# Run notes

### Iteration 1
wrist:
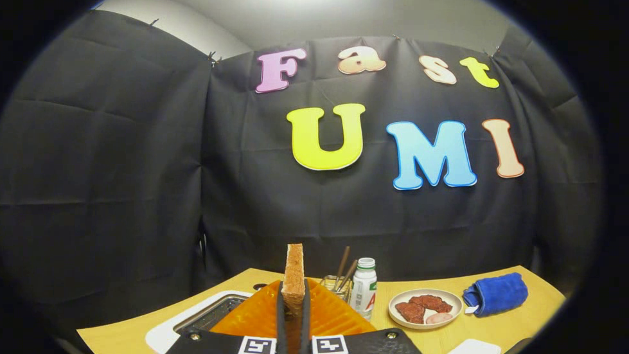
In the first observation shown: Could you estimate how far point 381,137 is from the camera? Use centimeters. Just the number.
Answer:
75.8

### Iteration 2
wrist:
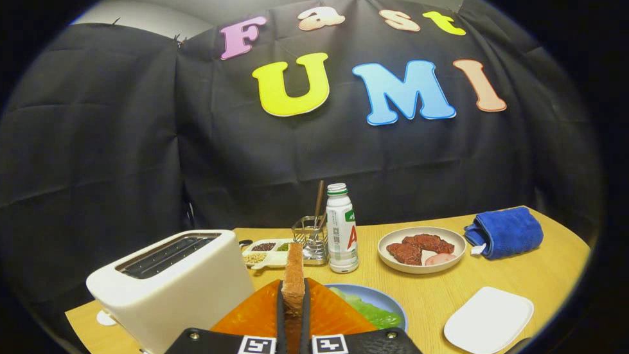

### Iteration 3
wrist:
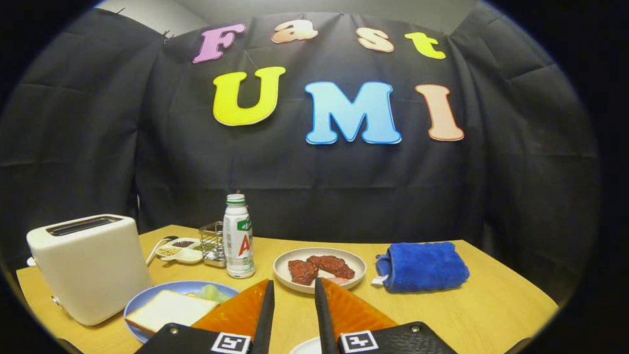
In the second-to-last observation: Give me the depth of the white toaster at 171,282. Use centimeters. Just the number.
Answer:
13.5
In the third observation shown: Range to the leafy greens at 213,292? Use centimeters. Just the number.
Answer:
26.4
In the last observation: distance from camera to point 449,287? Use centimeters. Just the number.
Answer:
29.9
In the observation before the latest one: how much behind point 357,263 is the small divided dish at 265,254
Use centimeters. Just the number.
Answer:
8.1
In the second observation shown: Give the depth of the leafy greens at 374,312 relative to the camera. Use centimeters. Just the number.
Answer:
21.6
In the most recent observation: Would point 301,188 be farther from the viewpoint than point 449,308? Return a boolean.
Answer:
True
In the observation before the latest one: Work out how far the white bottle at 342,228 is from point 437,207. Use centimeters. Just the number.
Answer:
48.1
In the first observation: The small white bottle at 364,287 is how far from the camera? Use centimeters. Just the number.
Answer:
36.7
